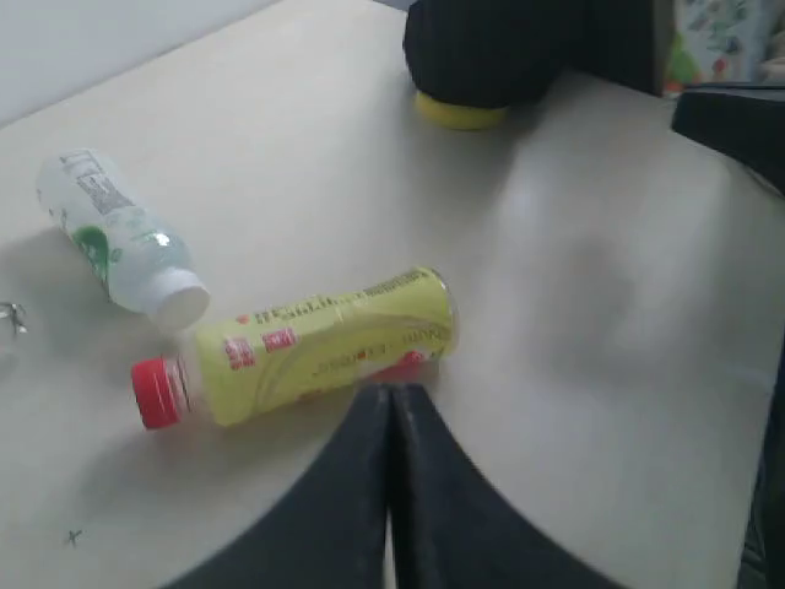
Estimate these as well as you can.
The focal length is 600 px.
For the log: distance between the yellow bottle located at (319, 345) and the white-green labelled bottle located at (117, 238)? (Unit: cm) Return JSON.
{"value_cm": 16.3}
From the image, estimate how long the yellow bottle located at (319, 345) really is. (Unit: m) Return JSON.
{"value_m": 0.196}
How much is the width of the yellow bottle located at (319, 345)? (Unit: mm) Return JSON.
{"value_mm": 57}
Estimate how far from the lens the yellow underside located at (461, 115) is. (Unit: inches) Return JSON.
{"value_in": 24.6}
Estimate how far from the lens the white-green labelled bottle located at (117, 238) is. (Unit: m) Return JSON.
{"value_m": 0.410}
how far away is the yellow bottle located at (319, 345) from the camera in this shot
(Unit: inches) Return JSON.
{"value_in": 14.3}
